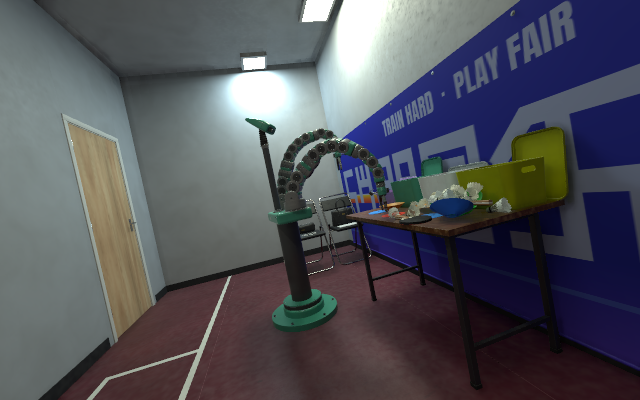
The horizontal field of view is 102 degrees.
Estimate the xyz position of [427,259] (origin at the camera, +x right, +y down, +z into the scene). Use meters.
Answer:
(0.925, 0.512, 2.230)

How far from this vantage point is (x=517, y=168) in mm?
1086

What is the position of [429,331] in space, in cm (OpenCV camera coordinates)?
(66.3, 79.6, 156.8)

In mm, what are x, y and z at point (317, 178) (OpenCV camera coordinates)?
(-40, -342, 4115)

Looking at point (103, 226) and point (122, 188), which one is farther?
point (122, 188)

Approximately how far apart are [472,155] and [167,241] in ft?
12.360

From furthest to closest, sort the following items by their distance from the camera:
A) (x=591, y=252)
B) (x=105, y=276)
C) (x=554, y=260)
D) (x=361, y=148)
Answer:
(x=105, y=276) → (x=361, y=148) → (x=554, y=260) → (x=591, y=252)

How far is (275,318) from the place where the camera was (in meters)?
2.044

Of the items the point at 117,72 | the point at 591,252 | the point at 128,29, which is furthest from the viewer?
the point at 117,72

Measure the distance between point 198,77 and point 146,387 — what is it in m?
3.679

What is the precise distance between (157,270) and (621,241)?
165.25 inches

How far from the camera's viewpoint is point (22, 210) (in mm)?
1672

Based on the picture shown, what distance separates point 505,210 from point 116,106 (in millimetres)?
4164

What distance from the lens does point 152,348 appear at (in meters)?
2.054

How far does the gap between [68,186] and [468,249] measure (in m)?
3.125

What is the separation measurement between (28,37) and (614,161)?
3721mm

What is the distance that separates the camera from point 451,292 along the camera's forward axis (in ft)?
6.533

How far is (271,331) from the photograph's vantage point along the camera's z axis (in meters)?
1.947

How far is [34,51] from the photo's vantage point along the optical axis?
2064 millimetres

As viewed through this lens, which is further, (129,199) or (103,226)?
(129,199)

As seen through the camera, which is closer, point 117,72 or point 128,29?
point 128,29

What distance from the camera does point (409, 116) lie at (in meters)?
2.072

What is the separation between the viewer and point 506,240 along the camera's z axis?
145.8cm
